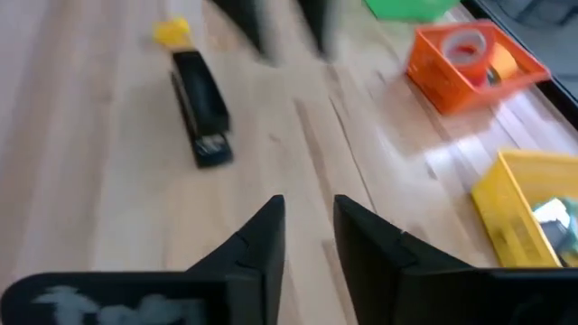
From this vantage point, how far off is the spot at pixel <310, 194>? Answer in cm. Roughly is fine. I'd say 26 centimeters.
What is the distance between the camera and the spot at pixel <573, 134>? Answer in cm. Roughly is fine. About 40 centimeters.
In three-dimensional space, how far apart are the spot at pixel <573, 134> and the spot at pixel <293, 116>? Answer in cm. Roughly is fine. It's about 40 centimeters.
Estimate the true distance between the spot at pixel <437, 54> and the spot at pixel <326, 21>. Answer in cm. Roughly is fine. I get 20 centimeters.
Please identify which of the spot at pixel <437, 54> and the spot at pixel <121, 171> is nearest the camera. The closer one is the spot at pixel <121, 171>.
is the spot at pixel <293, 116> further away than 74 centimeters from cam No
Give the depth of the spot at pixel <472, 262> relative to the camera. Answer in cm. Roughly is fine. Around 26 centimeters.
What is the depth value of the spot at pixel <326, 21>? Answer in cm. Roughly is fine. Approximately 20 centimeters.
